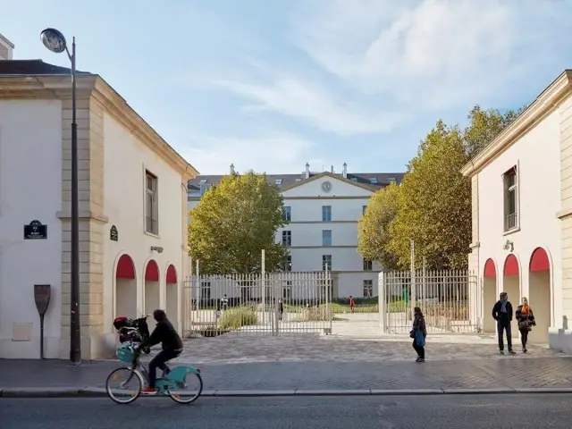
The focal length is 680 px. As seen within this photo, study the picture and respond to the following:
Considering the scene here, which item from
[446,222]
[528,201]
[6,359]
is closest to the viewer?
[6,359]

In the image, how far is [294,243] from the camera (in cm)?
7212

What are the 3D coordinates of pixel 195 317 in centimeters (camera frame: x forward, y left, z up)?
(2811, 376, -428)

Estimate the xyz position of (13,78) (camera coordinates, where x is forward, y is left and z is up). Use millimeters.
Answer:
(15852, 6358, 3184)

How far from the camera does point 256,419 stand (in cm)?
912

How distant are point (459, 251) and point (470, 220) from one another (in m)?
1.72

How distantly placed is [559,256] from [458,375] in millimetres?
5937

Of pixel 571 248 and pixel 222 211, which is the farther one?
pixel 222 211

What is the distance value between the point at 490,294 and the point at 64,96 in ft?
53.3

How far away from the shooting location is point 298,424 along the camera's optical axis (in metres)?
8.70

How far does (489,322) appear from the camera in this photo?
24109 mm

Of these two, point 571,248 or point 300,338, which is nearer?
point 571,248

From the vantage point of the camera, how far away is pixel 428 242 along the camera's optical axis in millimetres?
35375

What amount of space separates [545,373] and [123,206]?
11207 millimetres

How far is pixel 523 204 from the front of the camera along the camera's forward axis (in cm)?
2030

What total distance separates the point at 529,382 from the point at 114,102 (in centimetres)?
1163

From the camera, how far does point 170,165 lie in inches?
948

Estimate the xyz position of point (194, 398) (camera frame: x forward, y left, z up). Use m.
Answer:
(10.49, 1.42, -2.84)

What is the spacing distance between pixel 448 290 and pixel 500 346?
8.07 m

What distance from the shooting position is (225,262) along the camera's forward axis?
53.9m

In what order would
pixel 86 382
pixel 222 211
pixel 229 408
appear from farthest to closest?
pixel 222 211 → pixel 86 382 → pixel 229 408

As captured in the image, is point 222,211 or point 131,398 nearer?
point 131,398

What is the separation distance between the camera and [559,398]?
10.8 m
